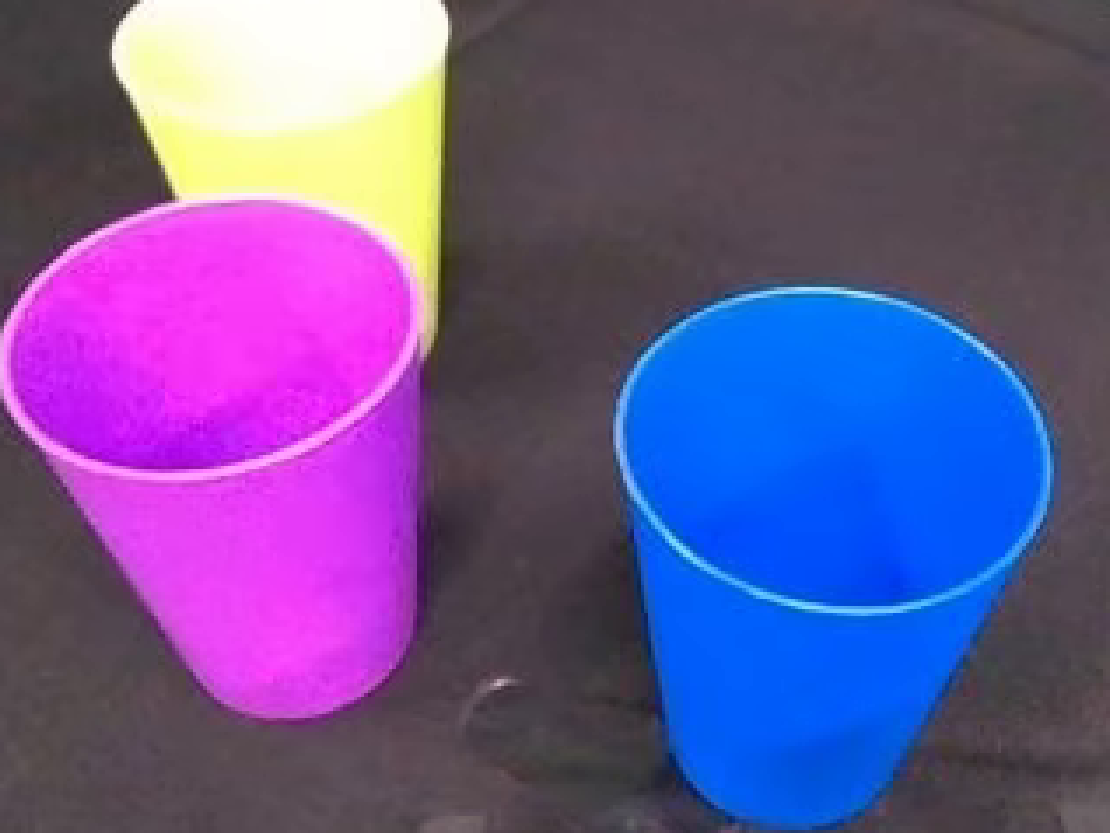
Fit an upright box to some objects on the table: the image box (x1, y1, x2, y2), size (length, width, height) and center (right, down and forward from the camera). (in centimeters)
blue plastic cup: [616, 287, 1054, 830]; [6.4, 6.2, 8.3]; [4.3, 3.0, 22.8] cm

